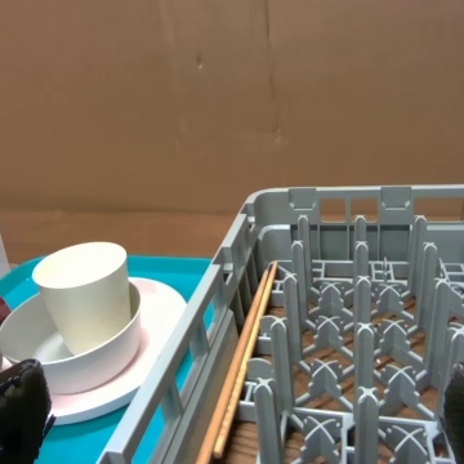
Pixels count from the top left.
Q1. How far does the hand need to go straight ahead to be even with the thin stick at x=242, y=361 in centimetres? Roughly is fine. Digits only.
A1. 19

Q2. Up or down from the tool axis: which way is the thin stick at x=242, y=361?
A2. down

